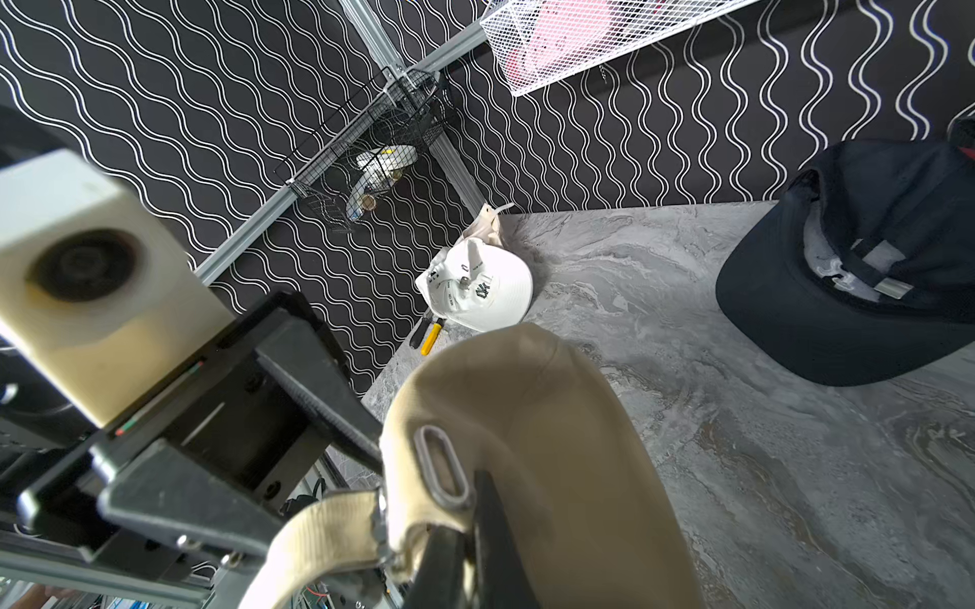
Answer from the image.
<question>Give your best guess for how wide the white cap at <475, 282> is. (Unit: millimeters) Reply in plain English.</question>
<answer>The white cap at <475, 282> is approximately 238 mm in width.</answer>
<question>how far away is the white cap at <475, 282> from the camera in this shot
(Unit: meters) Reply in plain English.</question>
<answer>The estimated depth of the white cap at <475, 282> from the camera is 0.763 m.</answer>
